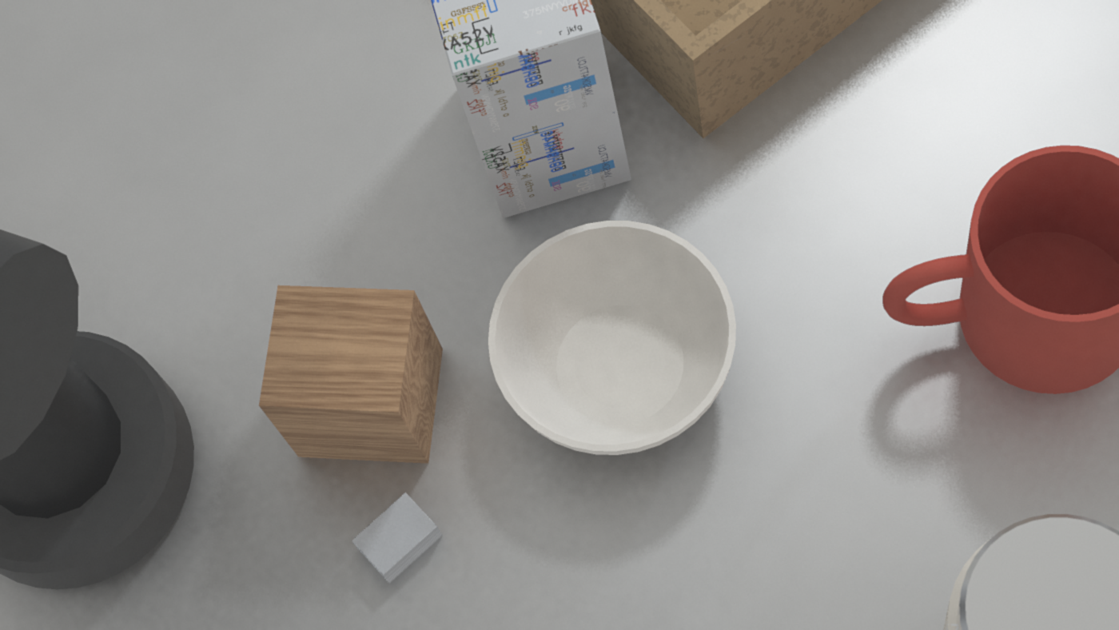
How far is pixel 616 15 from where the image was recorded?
0.940m

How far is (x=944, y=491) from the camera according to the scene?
0.872m

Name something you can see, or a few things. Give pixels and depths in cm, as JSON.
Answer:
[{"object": "bowl", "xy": [612, 336], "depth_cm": 91.6}, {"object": "box", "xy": [535, 97], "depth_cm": 85.7}]

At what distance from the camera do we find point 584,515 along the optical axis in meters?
0.889

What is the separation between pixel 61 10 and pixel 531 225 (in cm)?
28.1

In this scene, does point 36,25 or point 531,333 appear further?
point 36,25

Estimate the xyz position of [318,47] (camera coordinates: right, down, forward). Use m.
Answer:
(-0.121, -0.134, 1.000)

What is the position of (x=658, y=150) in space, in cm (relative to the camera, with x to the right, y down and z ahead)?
(4.7, -7.8, 95.4)

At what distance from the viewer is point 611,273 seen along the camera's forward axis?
91.5cm

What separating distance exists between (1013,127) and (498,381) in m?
0.273

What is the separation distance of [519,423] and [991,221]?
22.8cm

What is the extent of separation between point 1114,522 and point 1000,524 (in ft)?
0.158

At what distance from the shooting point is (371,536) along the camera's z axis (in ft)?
2.895

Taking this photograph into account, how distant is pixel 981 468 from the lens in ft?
2.868

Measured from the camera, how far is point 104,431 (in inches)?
34.32

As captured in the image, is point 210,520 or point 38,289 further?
point 210,520

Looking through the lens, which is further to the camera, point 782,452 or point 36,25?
point 36,25

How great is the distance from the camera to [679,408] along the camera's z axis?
89.1 cm
